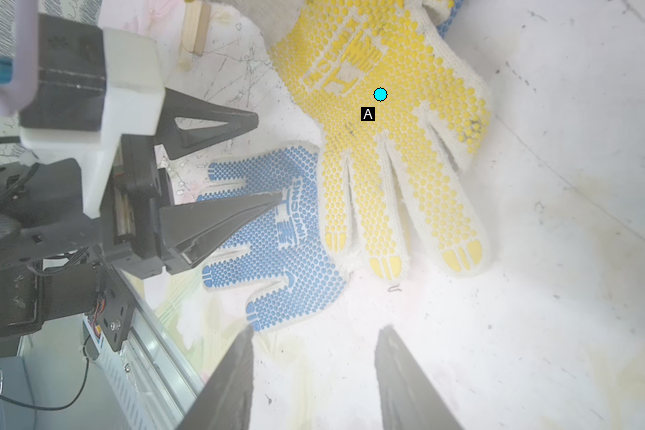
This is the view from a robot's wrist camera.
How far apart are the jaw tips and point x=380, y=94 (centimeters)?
13.4
